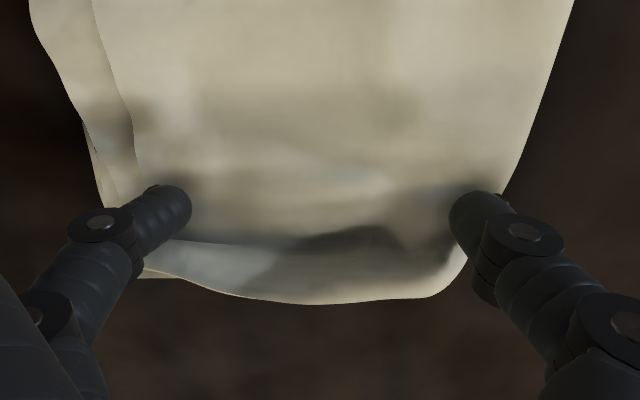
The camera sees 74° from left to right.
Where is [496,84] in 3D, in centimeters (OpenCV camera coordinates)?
(4.8, -3.1, 11.6)

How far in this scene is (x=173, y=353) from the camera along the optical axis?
18.4 centimetres

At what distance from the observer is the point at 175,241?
0.141 meters

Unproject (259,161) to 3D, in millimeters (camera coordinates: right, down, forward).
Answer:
(-18, -12, 129)

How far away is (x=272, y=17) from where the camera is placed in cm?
10.9

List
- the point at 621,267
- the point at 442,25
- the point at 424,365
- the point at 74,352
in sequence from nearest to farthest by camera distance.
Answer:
the point at 74,352
the point at 442,25
the point at 621,267
the point at 424,365

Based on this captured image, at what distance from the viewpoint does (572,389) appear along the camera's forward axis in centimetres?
7.3

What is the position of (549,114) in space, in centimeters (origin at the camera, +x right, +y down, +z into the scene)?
(7.1, -2.6, 13.1)

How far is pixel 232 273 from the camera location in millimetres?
138

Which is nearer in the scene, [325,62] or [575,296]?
[575,296]

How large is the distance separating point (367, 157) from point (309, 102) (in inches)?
0.97

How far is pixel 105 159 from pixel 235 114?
4.1 cm

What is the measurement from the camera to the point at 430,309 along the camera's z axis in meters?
0.174

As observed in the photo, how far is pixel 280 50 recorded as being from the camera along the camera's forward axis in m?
0.113

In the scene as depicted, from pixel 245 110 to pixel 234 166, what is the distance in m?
0.018

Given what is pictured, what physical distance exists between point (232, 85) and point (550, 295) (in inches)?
3.76

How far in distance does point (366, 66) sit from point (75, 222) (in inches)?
3.38

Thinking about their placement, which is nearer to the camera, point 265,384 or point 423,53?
point 423,53

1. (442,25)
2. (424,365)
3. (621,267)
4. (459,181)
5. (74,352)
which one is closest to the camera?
(74,352)

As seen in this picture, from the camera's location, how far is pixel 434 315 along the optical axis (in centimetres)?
17.6

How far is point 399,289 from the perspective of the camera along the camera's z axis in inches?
5.49

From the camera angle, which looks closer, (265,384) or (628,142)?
(628,142)

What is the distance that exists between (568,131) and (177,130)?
0.120 meters
